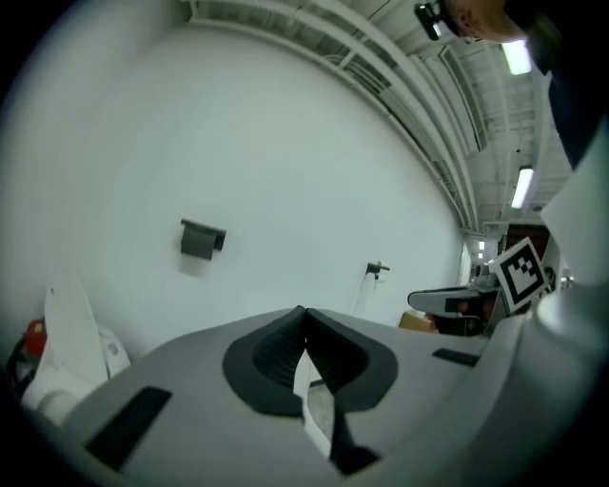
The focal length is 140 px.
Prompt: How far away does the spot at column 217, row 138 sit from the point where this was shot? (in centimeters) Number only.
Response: 54.4

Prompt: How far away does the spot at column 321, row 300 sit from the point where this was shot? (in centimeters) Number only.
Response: 85.6

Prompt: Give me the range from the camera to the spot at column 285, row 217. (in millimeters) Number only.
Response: 730

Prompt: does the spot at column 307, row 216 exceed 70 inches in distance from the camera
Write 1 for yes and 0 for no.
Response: 0

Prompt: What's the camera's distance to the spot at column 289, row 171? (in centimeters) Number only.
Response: 71.7

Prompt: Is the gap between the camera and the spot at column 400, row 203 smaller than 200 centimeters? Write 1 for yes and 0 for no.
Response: 1

